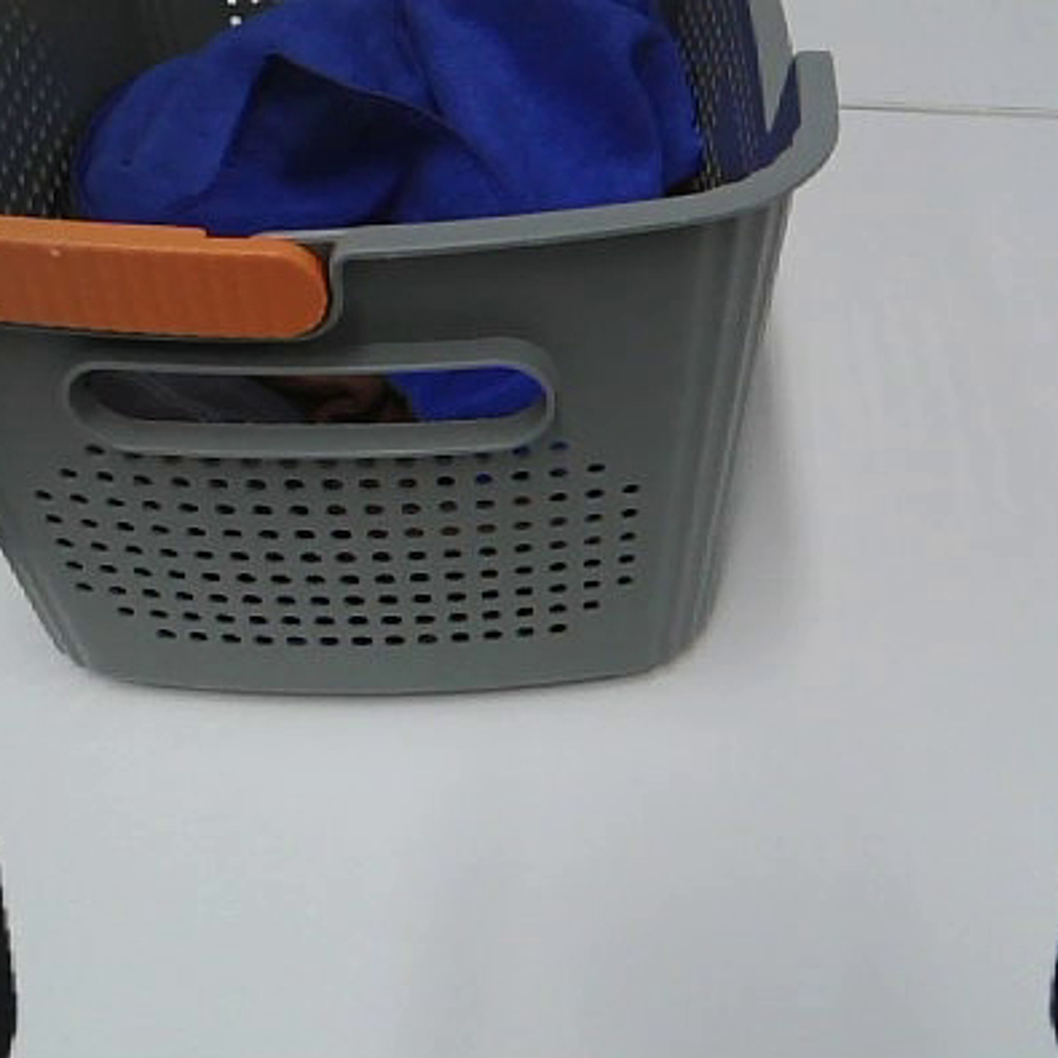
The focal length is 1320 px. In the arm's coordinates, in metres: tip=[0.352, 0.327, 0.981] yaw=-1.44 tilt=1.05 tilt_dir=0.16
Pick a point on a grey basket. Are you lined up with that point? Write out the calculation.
Grey basket: at (379, 550)
Going straight down, the gripper lands: below the image
Offset right in the image ≈ -0.050 m
Offset up in the image ≈ 0.196 m
Image right, in the arm's axes = (cos(yaw), sin(yaw)) = (cos(-1.44), sin(-1.44)) = (0.130, -0.991)
Image up, in the arm's axes = (-sin(yaw), cos(yaw)) = (0.991, 0.130)
Move = offset right * image right + offset up * image up = -0.050 * (0.130, -0.991) + 0.196 * (0.991, 0.130) = (0.188, 0.075) m
Goal = tip + move = (0.352, 0.327) + (0.188, 0.075) = (0.540, 0.402) m
Length of the move = sqrt(0.188^2 + 0.075^2) = 0.202 m
Lined up (within 0.02 m)? 0.202 >= 0.02, so no
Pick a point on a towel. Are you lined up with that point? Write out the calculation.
Towel: at (405, 108)
Going straight down, the gripper lands: below the image
Offset right in the image ≈ -0.053 m
Offset up in the image ≈ 0.396 m
Image right, in the arm's axes = (cos(yaw), sin(yaw)) = (cos(-1.44), sin(-1.44)) = (0.130, -0.991)
Image up, in the arm's axes = (-sin(yaw), cos(yaw)) = (0.991, 0.130)
Move = offset right * image right + offset up * image up = -0.053 * (0.130, -0.991) + 0.396 * (0.991, 0.130) = (0.386, 0.104) m
Goal = tip + move = (0.352, 0.327) + (0.386, 0.104) = (0.738, 0.431) m
Length of the move = sqrt(0.386^2 + 0.104^2) = 0.400 m
Lined up (within 0.02 m)? 0.400 >= 0.02, so no
